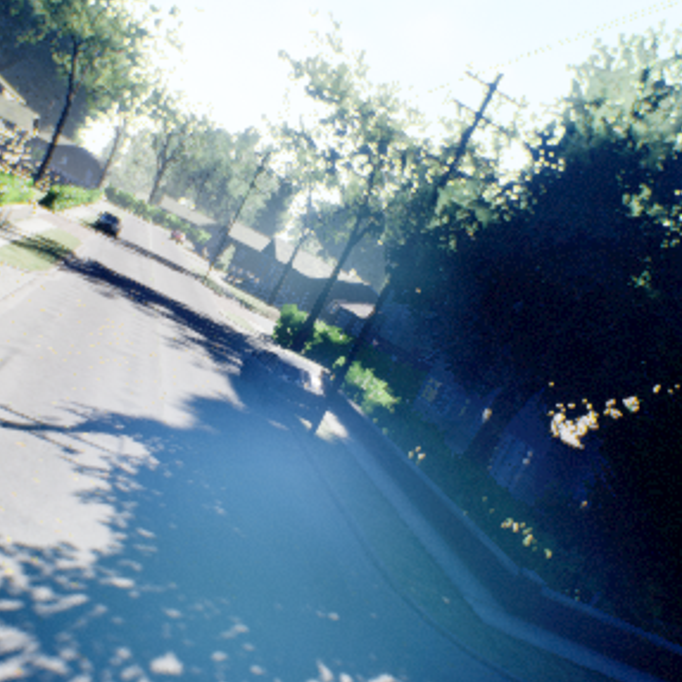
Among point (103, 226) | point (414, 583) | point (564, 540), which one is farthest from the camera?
point (103, 226)

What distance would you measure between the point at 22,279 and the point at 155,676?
1928cm

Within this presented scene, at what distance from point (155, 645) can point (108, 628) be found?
565 mm

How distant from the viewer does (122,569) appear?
30.9 ft

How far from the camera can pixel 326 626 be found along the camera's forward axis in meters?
11.0

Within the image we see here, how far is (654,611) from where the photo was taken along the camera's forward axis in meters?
16.4

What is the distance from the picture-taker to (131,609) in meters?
8.66

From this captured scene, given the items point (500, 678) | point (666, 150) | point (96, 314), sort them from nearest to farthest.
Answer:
point (500, 678) < point (666, 150) < point (96, 314)

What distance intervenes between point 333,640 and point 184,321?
24.8 m

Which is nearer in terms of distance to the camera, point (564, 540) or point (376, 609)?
point (376, 609)

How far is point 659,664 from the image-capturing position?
687 inches

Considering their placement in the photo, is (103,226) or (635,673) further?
(103,226)

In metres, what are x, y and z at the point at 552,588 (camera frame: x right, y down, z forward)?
(4.51, 5.35, 16.80)

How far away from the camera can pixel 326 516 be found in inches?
644

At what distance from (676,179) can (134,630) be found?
54.6ft

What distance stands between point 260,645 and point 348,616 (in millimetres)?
2583

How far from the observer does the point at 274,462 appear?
18.5 m

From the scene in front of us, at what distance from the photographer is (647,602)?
54.7ft

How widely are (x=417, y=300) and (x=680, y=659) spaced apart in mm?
12536

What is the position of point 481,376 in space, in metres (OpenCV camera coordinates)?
(3.99, 1.05, 22.40)

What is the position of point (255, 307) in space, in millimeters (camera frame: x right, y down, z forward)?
(-7510, -2807, 64755)

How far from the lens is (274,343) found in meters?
43.8

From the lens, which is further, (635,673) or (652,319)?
(652,319)
